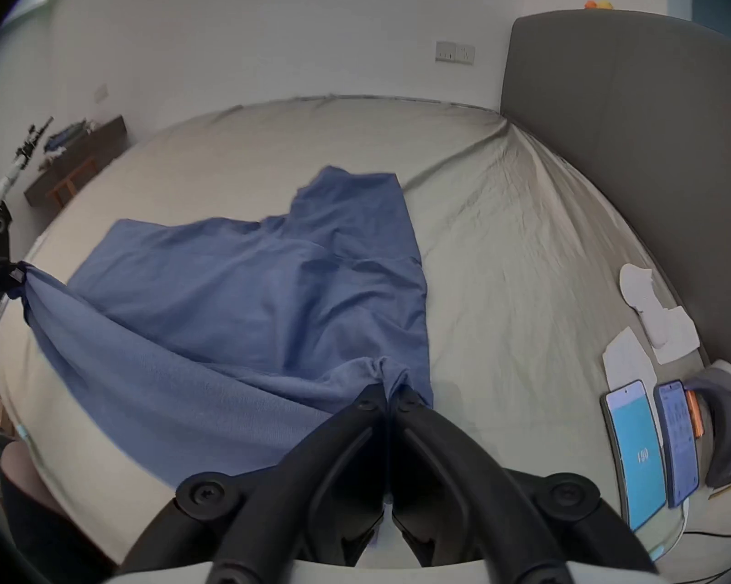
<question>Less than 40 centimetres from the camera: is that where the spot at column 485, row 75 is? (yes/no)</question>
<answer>no</answer>
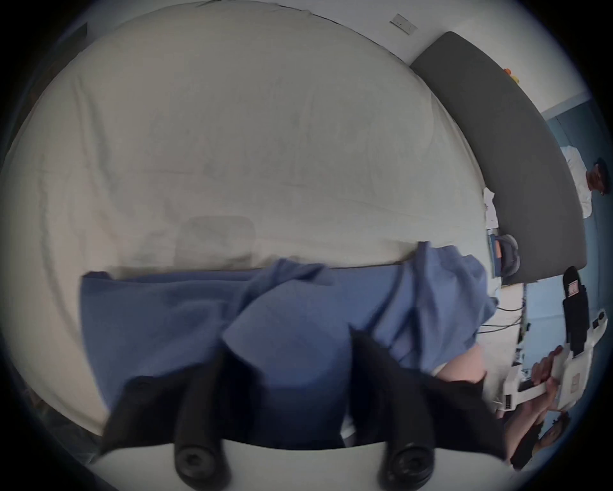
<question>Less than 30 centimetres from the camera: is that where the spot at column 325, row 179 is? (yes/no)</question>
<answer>yes</answer>
